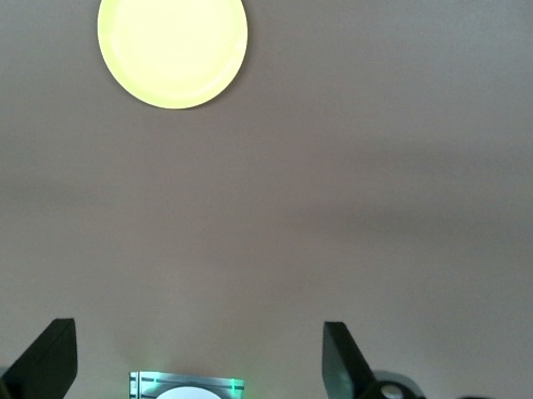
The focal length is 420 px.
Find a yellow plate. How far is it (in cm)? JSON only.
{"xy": [172, 15], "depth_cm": 52.0}
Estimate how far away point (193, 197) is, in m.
0.602
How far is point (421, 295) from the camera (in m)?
0.647
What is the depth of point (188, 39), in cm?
52.9
